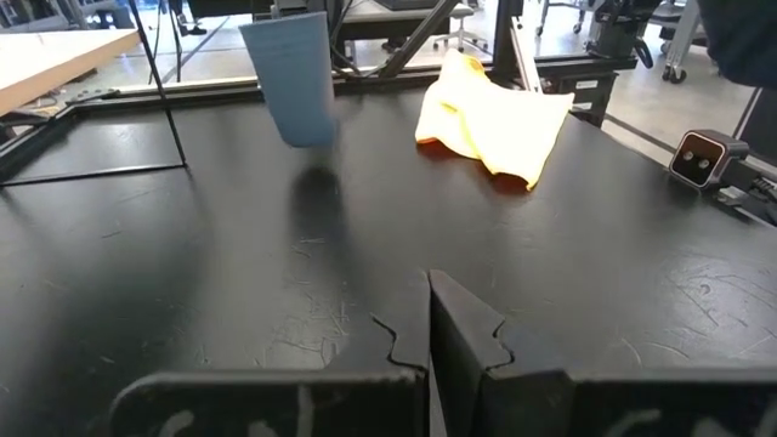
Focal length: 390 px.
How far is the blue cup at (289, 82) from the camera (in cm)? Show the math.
Physical span: about 7.3 cm
Opposite edges: (260, 85), (332, 78)
Span in the image = sqrt((332 - 260)^2 + (85 - 78)^2) = 72 px
Depth = focal length * physical span / span in the image = 390 * 7.3 / 72 = 39.5 cm
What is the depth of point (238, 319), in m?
0.27
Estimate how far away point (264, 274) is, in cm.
30.1
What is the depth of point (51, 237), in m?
0.35
